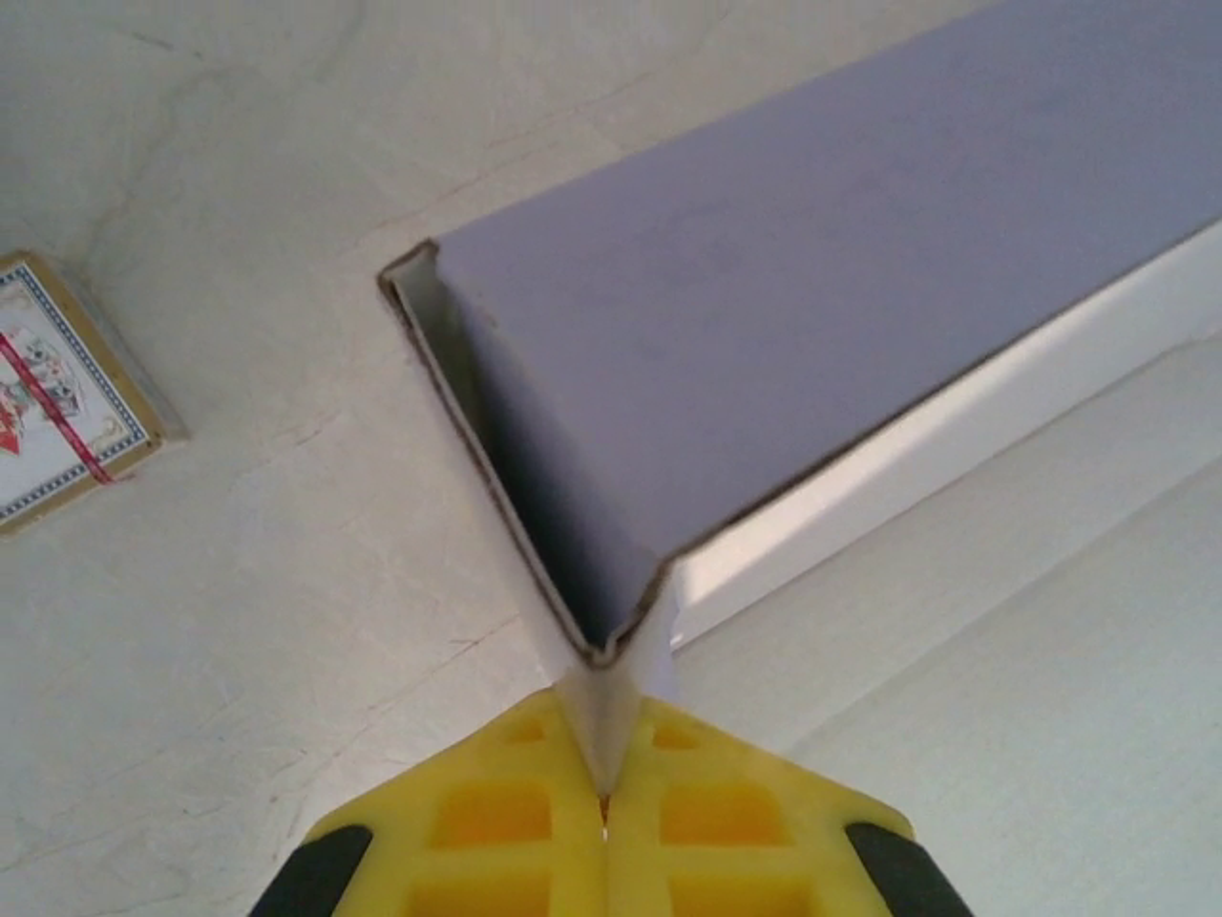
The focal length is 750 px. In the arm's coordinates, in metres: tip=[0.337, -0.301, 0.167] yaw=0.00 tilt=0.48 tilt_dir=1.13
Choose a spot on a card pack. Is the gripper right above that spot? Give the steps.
Card pack: pixel (54, 411)
Spot straight below the gripper: (503, 563)
Gap right in the image ≈ -0.116 m
Gap up in the image ≈ 0.047 m
Image right, in the arm's axes = (cos(yaw), sin(yaw)) = (cos(0.00), sin(0.00)) = (1.000, 0.000)
Image up, in the arm's axes = (-sin(yaw), cos(yaw)) = (0.000, 1.000)
Move = gap right · image right + gap up · image up = -0.116 · (1.000, 0.000) + 0.047 · (0.000, 1.000) = (-0.116, 0.047) m
New position = tip + move = (0.337, -0.301) + (-0.116, 0.047) = (0.221, -0.254) m
Distance to move = √((-0.116)² + 0.047²) = 0.125 m
Lined up (within 0.02 m)? 0.125 ≥ 0.02, so no
